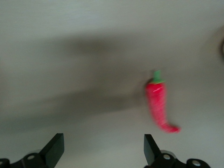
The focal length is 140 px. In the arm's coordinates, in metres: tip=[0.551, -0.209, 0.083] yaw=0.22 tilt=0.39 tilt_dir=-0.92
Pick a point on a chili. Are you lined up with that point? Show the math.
Chili: pixel (159, 105)
Going straight down, the gripper lands at: (98, 98)
Offset right in the image ≈ 0.109 m
Offset up in the image ≈ -0.013 m
Image right, in the arm's axes = (cos(yaw), sin(yaw)) = (cos(0.22), sin(0.22)) = (0.976, 0.218)
Image up, in the arm's axes = (-sin(yaw), cos(yaw)) = (-0.218, 0.976)
Move = offset right × image right + offset up × image up = 0.109 × (0.976, 0.218) + (-0.013) × (-0.218, 0.976) = (0.109, 0.011) m
New position = tip + move = (0.551, -0.209) + (0.109, 0.011) = (0.660, -0.198) m
Distance to move = √(0.109² + 0.011²) = 0.110 m
Lined up (within 0.02 m)? 0.110 ≥ 0.02, so no
